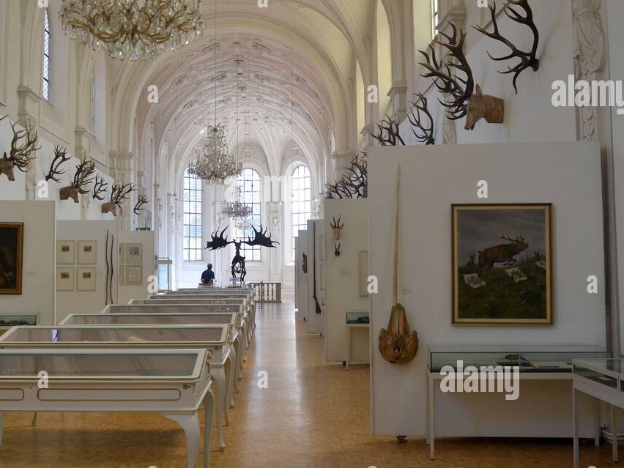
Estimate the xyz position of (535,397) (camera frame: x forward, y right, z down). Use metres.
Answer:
(6.69, 2.03, 1.49)

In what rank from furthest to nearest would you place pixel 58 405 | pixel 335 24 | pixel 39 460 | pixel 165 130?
1. pixel 165 130
2. pixel 335 24
3. pixel 39 460
4. pixel 58 405

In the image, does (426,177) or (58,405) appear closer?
(58,405)

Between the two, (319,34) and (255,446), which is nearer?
(255,446)

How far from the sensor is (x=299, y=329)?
59.6 feet

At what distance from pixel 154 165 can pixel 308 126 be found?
9.12 m

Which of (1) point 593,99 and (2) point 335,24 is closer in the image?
(1) point 593,99

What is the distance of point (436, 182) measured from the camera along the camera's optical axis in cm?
671

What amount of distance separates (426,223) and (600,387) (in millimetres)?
2076

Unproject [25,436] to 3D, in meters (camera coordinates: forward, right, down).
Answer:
(6.75, -2.77, 1.96)

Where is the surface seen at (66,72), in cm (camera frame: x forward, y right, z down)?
(1796, -634, -416)

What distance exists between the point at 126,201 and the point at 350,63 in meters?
9.30

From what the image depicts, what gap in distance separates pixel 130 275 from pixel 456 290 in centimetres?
1198

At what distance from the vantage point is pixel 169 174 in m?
38.4

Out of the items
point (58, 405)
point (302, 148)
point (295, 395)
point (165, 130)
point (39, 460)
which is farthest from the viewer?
point (302, 148)

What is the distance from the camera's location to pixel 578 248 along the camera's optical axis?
6.72 m

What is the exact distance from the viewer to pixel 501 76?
31.3ft

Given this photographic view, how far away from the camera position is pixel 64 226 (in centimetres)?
1377

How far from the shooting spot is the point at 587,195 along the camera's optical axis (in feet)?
22.0

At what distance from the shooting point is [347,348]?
11648mm

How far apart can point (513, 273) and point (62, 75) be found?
1460 cm

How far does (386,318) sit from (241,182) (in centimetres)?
3914

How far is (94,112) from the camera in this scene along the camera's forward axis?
22.6m
